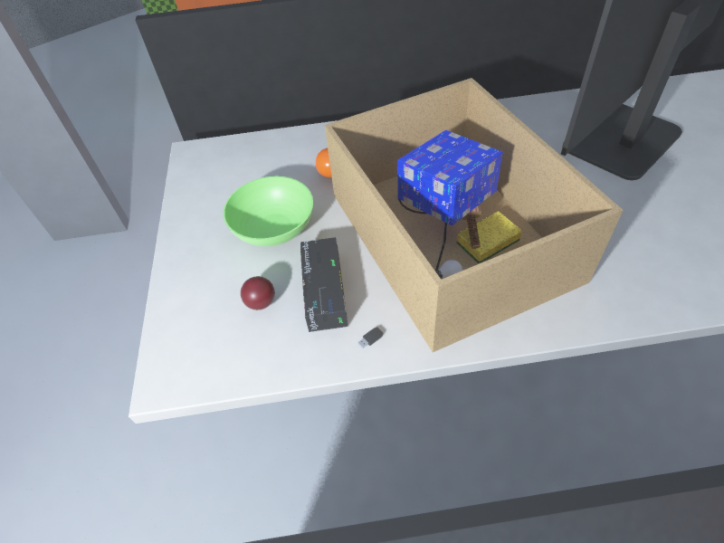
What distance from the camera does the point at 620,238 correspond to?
3.023 feet

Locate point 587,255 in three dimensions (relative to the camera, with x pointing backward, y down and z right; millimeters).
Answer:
(-788, -24, 346)

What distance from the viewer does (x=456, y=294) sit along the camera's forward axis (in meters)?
0.702

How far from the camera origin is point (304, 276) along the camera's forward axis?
0.852 m

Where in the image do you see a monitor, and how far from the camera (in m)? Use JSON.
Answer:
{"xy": [623, 67], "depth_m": 0.838}

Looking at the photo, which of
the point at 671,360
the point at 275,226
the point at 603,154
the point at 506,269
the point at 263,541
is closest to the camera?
the point at 263,541

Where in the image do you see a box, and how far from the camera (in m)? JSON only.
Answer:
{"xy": [322, 285], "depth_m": 0.837}

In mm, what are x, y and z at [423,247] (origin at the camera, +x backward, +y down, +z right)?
(-933, -43, 112)

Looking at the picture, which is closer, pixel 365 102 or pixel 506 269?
pixel 506 269

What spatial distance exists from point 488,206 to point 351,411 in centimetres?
96.5

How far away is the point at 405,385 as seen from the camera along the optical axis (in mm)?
1747

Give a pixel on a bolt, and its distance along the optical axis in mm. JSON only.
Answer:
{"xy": [473, 226], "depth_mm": 886}

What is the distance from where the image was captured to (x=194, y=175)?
1.105 m

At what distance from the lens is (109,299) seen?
6.767ft

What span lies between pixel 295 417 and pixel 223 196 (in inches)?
35.74

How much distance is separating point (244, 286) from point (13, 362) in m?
1.561

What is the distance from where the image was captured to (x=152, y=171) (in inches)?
100.51

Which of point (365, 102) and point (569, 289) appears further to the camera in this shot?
point (365, 102)

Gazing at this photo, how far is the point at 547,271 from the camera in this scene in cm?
76.8

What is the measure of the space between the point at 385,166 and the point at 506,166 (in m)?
0.233
